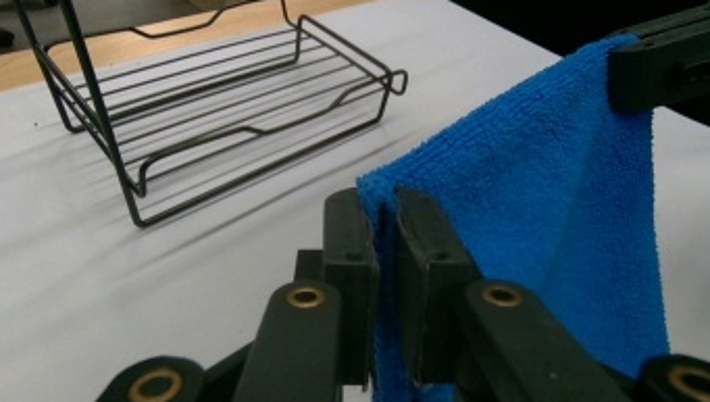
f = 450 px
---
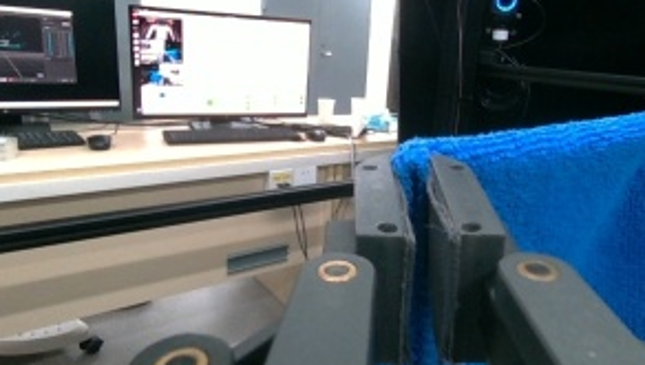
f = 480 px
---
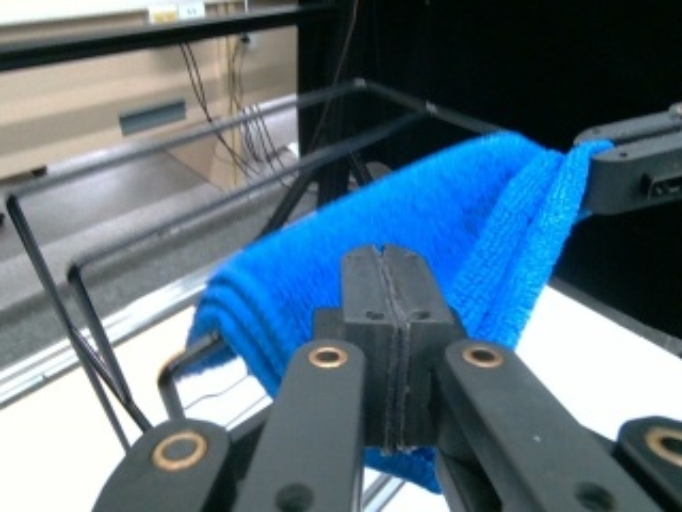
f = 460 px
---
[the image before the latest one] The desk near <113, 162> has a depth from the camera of 1.268 m.
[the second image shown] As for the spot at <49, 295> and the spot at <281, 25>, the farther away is the spot at <281, 25>.
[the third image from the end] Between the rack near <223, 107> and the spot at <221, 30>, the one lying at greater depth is the spot at <221, 30>.
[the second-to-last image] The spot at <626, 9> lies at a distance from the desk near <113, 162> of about 1.313 m.
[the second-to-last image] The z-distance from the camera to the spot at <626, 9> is 1.060 m.
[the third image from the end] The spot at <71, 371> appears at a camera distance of 0.190 m.
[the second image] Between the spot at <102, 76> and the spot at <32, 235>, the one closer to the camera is the spot at <32, 235>.
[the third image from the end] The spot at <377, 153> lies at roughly 0.330 m from the camera.
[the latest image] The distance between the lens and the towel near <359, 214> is 0.141 m.
